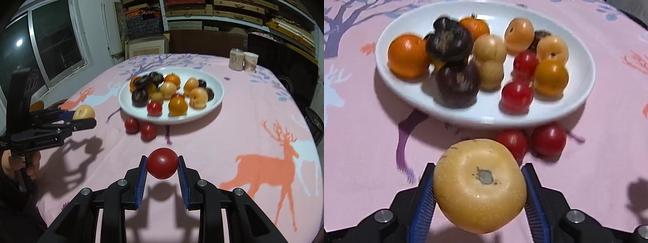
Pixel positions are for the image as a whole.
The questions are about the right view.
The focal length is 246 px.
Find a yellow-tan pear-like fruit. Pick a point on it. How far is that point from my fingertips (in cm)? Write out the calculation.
Where the fingertips would meet: pixel (478, 173), depth ~ 13.1 cm
Yellow-tan pear-like fruit: pixel (480, 186), depth ~ 9.8 cm
Forward = object depth - fingertip depth = 9.8 - 13.1 = -3.3 cm
Right of the fingertips ~ 0.1 cm
Down from the fingertips ~ -0.3 cm
Distance = sqrt(forward**2 + right**2 + down**2) = sqrt((-3.3)**2 + 0.1**2 + (-0.3)**2) = 3.3 cm
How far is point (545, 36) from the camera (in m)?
0.305
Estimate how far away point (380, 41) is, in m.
0.257
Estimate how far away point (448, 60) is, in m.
0.214
